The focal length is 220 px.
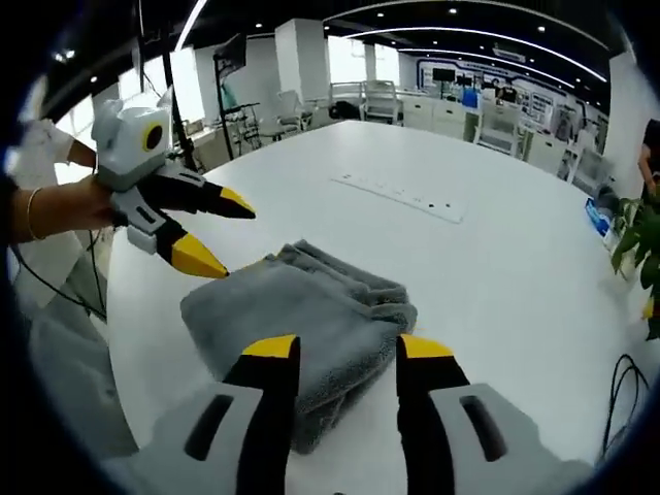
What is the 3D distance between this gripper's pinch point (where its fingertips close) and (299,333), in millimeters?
65

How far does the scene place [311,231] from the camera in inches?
13.32

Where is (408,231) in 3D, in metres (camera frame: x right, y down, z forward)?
(0.101, -0.014, 0.322)

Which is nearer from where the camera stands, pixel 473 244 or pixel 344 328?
pixel 344 328

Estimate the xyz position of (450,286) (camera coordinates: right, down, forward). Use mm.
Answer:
(132, 55, 240)

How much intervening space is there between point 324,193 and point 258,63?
5.082 meters

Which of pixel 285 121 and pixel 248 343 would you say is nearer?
pixel 248 343

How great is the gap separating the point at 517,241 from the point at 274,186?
0.507 m

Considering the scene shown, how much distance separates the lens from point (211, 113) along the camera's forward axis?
10.953 ft

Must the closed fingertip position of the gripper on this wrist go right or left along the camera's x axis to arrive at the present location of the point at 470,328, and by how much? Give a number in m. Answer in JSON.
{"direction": "right", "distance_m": 0.128}

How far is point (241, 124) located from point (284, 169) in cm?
196.8

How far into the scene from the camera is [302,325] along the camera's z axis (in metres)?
0.176

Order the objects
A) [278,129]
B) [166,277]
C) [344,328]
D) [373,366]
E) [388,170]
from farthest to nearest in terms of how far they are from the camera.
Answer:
[278,129], [388,170], [166,277], [344,328], [373,366]

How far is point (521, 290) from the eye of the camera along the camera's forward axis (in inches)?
8.47

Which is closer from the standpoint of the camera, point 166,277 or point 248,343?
point 248,343

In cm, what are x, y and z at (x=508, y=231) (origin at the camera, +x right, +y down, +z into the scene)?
(29.3, -1.7, 30.3)

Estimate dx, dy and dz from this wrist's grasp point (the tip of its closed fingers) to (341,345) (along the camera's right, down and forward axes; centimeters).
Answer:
(-1.1, 2.3, 2.3)

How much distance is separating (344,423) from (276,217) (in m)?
0.332

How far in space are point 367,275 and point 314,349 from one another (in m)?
0.095

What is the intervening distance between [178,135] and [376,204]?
0.860 m

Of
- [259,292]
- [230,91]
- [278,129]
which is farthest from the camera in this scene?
[278,129]

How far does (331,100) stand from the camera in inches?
98.41

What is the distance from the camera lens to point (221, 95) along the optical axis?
1326 mm

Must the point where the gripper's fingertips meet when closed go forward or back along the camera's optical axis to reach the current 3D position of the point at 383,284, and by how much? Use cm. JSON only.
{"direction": "forward", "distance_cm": 7.5}

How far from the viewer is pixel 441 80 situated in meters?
3.956

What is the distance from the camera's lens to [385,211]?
364 millimetres

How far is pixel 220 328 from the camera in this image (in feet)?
0.539
